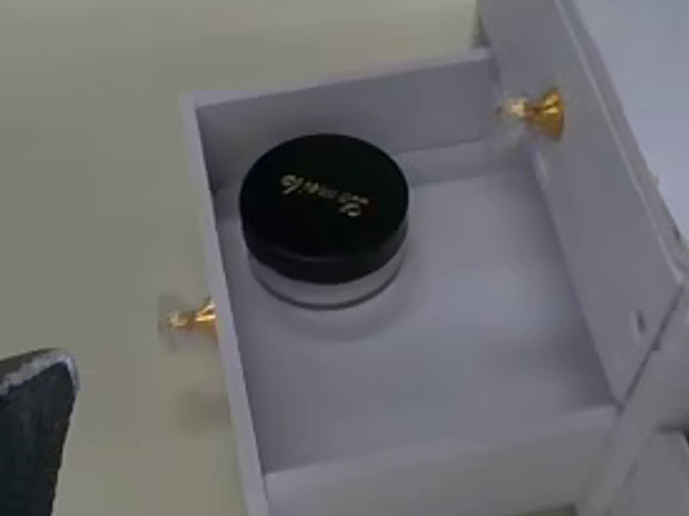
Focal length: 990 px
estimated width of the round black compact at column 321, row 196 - 4.9 cm
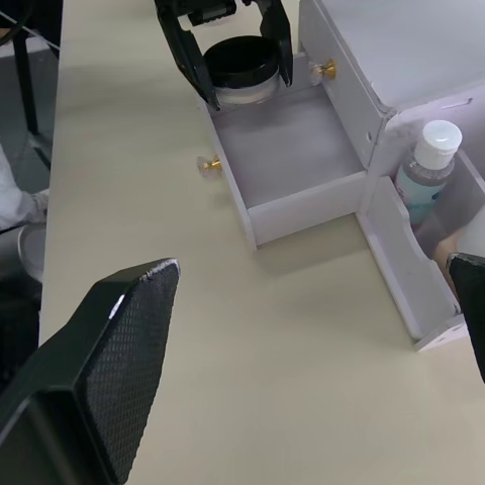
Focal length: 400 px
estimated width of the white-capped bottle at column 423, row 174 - 2.7 cm
